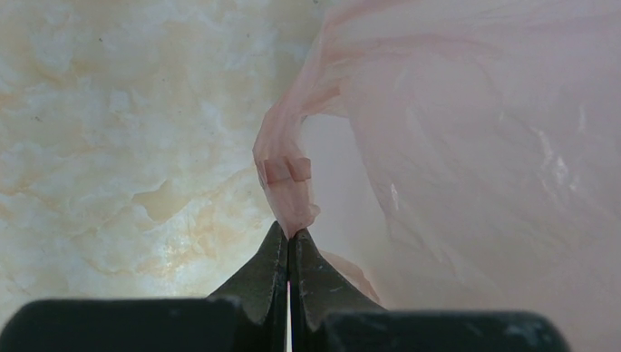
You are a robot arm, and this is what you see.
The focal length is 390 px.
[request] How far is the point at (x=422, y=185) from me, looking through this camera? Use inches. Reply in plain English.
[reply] It's roughly 11.4 inches from the lens.
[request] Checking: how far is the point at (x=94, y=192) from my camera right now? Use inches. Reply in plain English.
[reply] Looks like 10.9 inches.
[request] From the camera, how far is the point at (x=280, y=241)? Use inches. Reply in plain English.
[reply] Somewhere near 4.9 inches.
